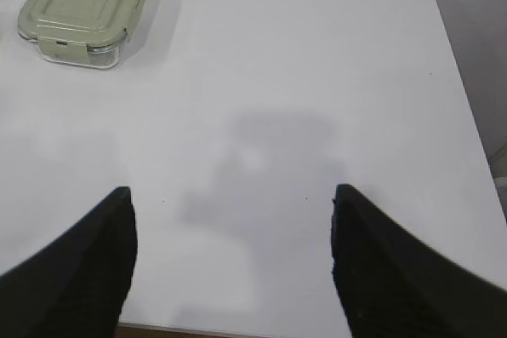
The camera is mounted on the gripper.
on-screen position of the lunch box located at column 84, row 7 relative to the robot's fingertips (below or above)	above
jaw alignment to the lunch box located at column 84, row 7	left 13.7cm, up 1.0cm
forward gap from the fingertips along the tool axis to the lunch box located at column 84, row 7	32.3cm
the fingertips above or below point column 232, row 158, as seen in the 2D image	below
